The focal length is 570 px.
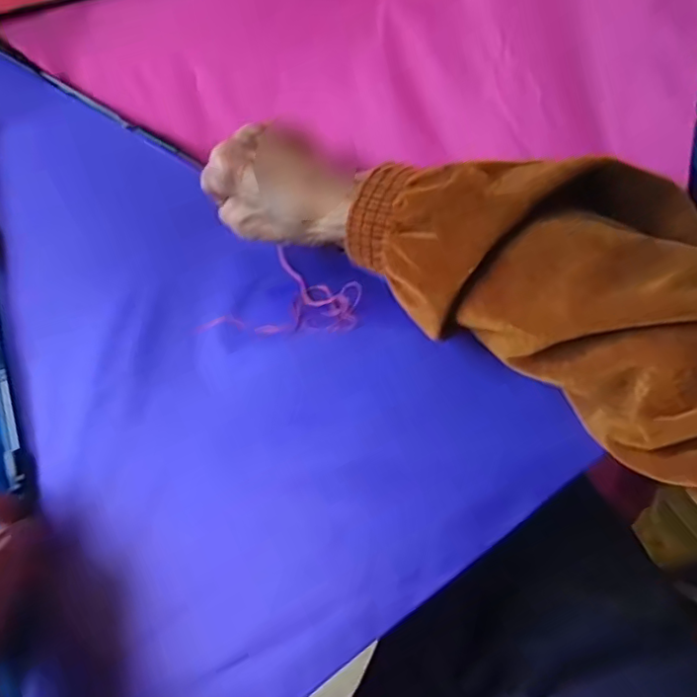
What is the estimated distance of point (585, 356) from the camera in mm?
253

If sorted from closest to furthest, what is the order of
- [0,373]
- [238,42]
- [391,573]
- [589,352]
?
1. [589,352]
2. [391,573]
3. [0,373]
4. [238,42]

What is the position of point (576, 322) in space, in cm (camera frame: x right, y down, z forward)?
(9.6, -1.1, 24.0)

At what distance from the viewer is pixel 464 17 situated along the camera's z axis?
1.232 ft

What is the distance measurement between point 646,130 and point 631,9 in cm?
6.9

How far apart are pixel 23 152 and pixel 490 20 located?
33.3 cm

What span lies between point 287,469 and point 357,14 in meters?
0.312

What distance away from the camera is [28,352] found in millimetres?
370

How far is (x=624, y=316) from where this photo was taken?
9.05 inches

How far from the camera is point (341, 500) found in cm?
30.7

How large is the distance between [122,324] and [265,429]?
0.125 metres

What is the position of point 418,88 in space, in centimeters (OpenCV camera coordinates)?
(4.7, -17.4, 38.1)

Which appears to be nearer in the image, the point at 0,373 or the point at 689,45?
the point at 689,45

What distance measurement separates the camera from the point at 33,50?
413 millimetres

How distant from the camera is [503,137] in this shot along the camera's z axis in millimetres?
355

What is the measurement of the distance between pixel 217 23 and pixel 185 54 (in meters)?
0.032

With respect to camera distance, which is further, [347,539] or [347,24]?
[347,24]

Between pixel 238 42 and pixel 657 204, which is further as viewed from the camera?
pixel 238 42

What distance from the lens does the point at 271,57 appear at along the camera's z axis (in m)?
0.404

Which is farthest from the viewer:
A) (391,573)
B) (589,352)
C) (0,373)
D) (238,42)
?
(238,42)

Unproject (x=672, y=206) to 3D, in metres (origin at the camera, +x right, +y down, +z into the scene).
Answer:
(0.162, -0.071, 0.285)

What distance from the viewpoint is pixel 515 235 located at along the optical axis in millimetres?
264

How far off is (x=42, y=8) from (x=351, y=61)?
23.0cm
